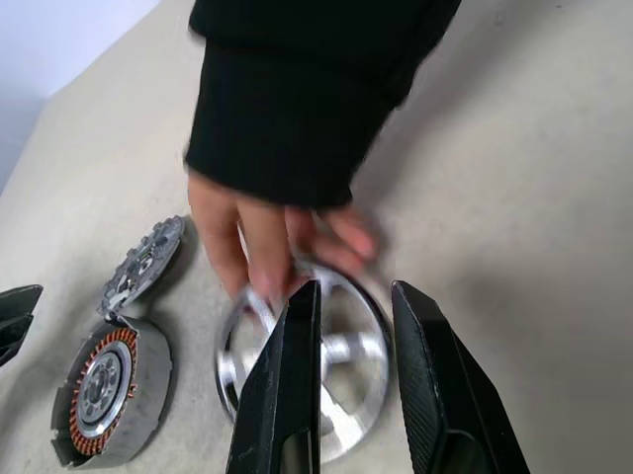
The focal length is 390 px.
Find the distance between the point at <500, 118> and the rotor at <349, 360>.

roughly 12.4cm

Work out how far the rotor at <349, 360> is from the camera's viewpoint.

roughly 15.5cm

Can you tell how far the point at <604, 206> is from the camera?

roughly 13.2cm

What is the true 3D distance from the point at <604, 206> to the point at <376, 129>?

roughly 8.2cm

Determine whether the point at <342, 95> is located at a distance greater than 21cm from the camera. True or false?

false

